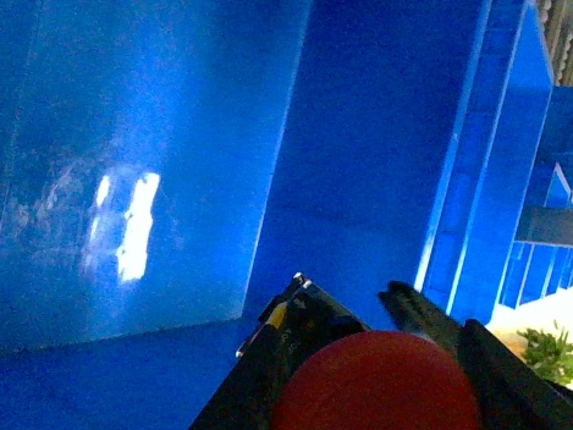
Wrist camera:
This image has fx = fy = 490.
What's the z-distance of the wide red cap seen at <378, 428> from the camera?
0.076 m from the camera.

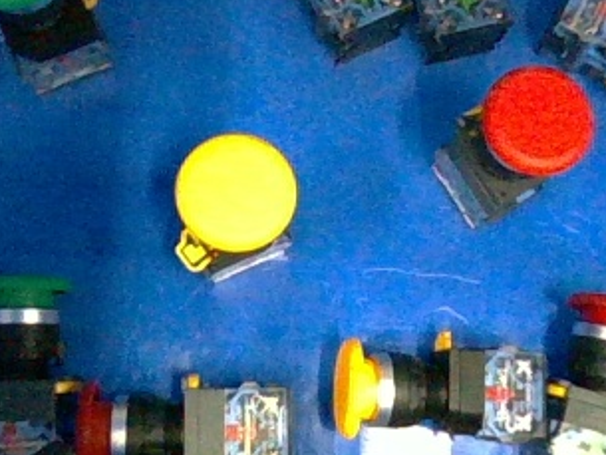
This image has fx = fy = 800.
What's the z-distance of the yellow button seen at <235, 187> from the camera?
0.254 m from the camera.

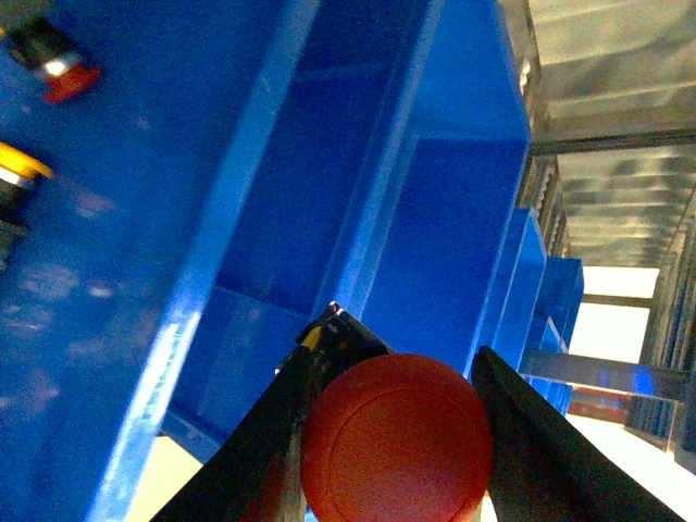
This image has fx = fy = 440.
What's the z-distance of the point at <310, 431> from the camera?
0.074 m from the camera.

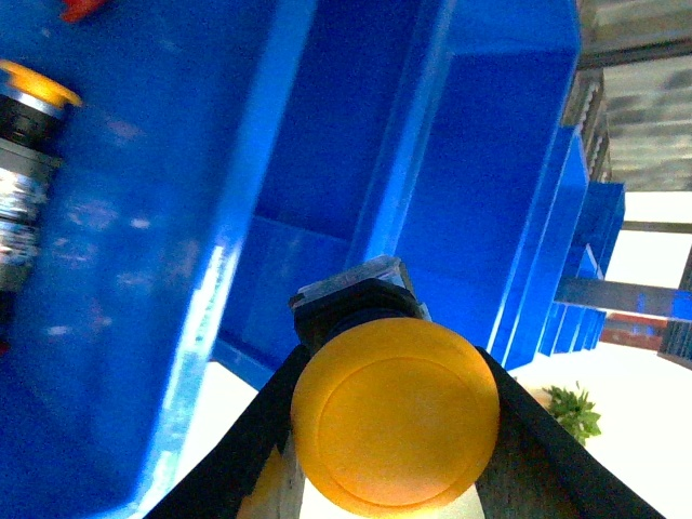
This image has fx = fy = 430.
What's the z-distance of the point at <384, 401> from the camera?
0.073 m from the camera.

